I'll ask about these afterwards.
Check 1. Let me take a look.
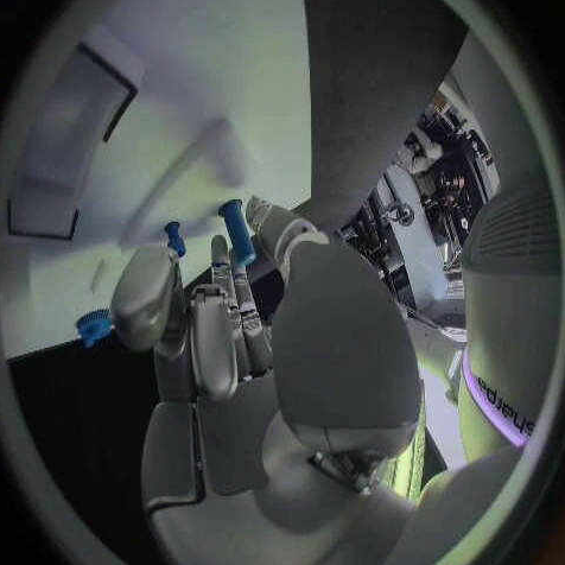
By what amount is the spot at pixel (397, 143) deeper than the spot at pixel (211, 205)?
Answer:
Estimated 5.5 centimeters.
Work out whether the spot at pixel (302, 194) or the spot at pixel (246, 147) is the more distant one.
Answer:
The spot at pixel (302, 194) is further.
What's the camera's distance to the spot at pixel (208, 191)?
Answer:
Roughly 9.8 centimeters from the viewpoint.
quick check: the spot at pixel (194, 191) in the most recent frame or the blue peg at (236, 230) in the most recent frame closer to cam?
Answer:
The spot at pixel (194, 191) in the most recent frame, I think.
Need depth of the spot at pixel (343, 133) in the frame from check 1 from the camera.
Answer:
Roughly 12.3 centimeters.
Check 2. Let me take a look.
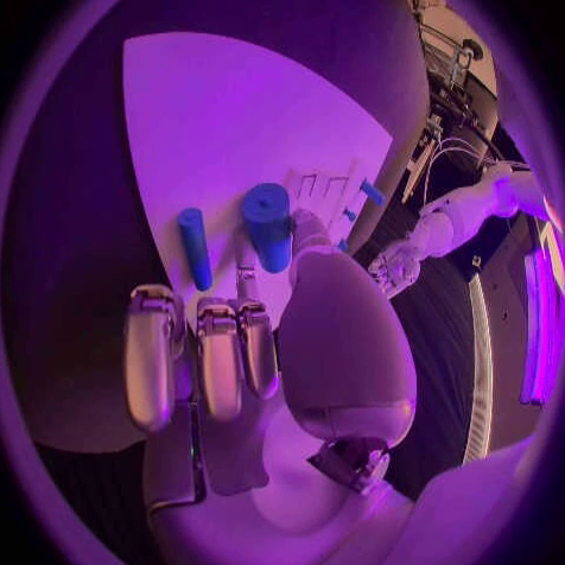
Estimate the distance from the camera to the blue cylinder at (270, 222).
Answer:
It's about 9.8 centimeters away.
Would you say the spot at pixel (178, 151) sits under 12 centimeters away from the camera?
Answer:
yes
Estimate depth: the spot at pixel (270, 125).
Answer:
About 8.5 centimeters from the camera.
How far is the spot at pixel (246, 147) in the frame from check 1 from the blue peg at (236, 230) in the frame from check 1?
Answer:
Approximately 5.0 centimeters.
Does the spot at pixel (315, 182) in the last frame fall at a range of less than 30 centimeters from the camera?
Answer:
yes
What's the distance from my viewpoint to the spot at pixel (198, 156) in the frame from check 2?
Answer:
That's 7.0 centimeters.
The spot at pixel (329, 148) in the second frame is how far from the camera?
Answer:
Looks like 13.6 centimeters.
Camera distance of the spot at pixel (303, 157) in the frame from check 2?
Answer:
12.2 centimeters.
